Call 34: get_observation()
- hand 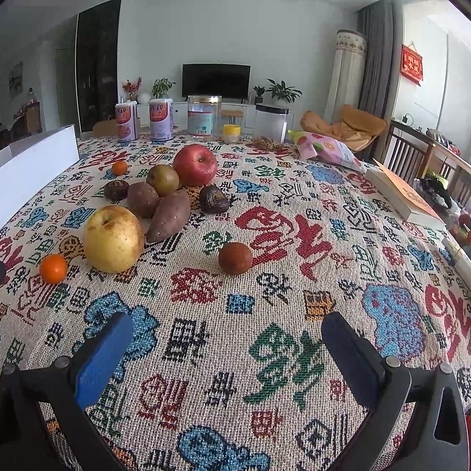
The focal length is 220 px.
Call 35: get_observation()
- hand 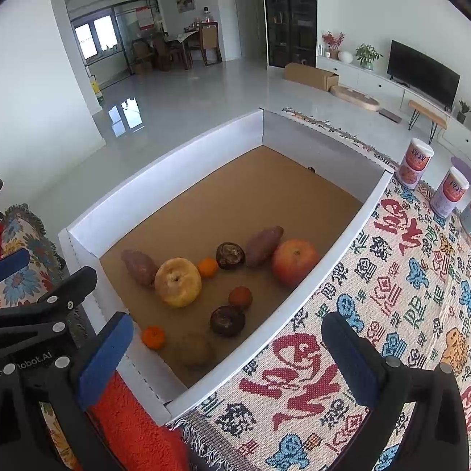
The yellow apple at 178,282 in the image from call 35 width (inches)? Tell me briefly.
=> Best guess: 2.5 inches.
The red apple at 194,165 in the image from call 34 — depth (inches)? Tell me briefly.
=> 11.9 inches from the camera.
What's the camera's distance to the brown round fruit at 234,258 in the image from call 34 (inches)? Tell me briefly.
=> 7.8 inches, roughly.
